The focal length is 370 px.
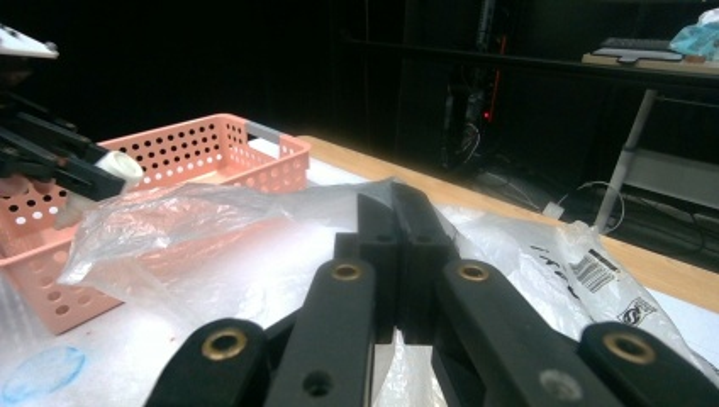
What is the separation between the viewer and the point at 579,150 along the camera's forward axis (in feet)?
5.24

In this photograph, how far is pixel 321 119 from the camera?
63.01 inches

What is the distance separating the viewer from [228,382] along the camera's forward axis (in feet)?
0.16

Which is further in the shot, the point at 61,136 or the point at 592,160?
the point at 592,160

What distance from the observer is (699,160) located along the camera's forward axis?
1.31 metres

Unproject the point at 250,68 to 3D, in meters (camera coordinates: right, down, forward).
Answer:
(-0.380, -0.470, 1.284)

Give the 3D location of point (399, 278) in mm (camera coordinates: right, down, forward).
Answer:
(9, 17, 84)

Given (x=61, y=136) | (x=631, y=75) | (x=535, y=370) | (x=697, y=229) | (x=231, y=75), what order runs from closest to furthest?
(x=535, y=370) < (x=61, y=136) < (x=631, y=75) < (x=231, y=75) < (x=697, y=229)

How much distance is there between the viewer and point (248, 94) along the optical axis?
1.31 metres

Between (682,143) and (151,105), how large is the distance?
1794 mm

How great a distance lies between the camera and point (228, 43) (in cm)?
119.3

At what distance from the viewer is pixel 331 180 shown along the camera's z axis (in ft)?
1.72

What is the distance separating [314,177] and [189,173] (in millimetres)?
181

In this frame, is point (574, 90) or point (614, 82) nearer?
point (614, 82)

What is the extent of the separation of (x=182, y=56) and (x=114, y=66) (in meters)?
0.19

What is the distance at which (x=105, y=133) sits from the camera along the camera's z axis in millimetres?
978

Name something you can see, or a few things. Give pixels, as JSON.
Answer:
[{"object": "film", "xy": [211, 211]}]

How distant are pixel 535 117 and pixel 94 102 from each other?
1.72 meters
